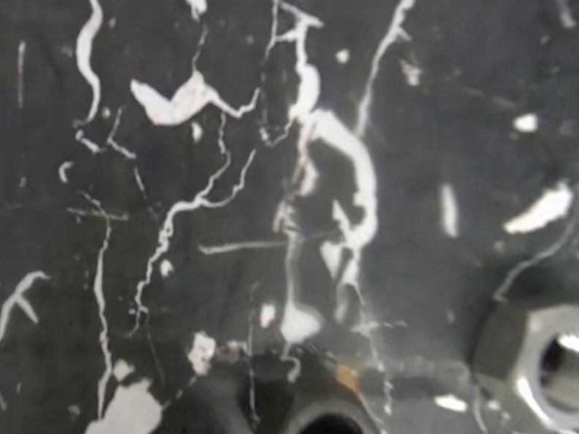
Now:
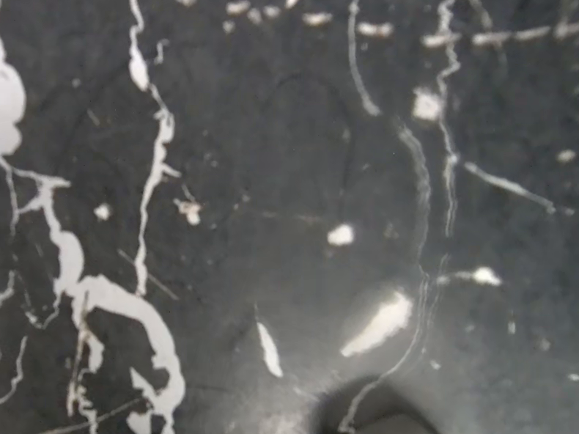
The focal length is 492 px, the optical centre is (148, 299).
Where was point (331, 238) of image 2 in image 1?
[518, 123]
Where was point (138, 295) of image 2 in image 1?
[355, 136]
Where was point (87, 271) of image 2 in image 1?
[319, 104]
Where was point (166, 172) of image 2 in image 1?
[400, 35]
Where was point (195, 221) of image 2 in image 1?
[413, 82]
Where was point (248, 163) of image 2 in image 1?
[464, 43]
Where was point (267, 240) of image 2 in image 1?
[467, 112]
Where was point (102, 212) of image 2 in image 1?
[343, 56]
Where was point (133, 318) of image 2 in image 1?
[347, 155]
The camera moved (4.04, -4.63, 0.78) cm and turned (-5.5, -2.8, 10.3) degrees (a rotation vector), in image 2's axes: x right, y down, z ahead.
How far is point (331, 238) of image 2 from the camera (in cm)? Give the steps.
Match in image 1: (518, 123)
Lens distortion: small, but non-square pixels can throw off triangulation
Depth ≈ 8.4 cm
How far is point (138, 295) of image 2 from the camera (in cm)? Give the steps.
Match in image 1: (355, 136)
Lens distortion: small, but non-square pixels can throw off triangulation
Depth ≈ 8.4 cm
